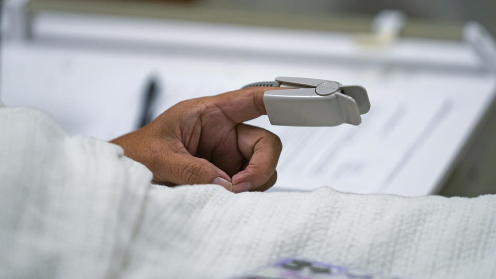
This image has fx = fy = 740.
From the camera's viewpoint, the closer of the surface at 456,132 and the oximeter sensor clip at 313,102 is the oximeter sensor clip at 313,102.
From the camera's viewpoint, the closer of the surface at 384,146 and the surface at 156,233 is the surface at 156,233.
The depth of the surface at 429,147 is 59.8 cm.
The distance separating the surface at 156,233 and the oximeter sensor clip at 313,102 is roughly 11.7 cm.
